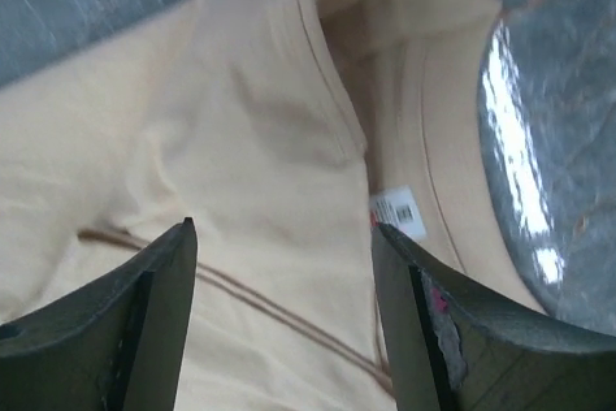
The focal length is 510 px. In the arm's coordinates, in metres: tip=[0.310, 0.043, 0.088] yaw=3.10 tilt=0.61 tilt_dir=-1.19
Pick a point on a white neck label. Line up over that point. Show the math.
White neck label: at (403, 212)
Going straight down, the gripper lands at: (327, 169)
Gap right in the image ~ 0.031 m
Gap up in the image ~ -0.023 m
Image right, in the arm's axes = (cos(yaw), sin(yaw)) = (cos(3.10), sin(3.10)) = (-0.999, 0.042)
Image up, in the arm's axes = (-sin(yaw), cos(yaw)) = (-0.042, -0.999)
Move = gap right * image right + gap up * image up = 0.031 * (-0.999, 0.042) + (-0.023) * (-0.042, -0.999) = (-0.030, 0.024) m
Goal = tip + move = (0.310, 0.043) + (-0.030, 0.024) = (0.280, 0.067) m
Distance to move = sqrt((-0.030)**2 + 0.024**2) = 0.038 m
Lined up before moving (within 0.02 m)? 0.038 >= 0.02, so no
